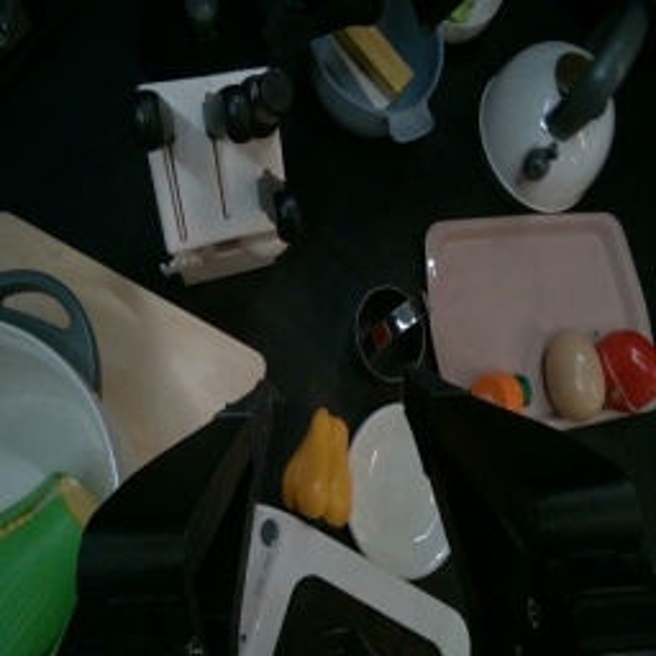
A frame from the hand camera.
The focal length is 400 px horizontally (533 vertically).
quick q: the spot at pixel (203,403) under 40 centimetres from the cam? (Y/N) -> Y
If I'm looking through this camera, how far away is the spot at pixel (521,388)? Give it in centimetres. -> ~32.8 centimetres
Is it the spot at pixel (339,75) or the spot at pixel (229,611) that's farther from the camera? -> The spot at pixel (339,75)
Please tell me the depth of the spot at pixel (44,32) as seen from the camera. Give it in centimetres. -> ~32.8 centimetres
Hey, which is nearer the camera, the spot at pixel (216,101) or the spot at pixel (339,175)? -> The spot at pixel (216,101)
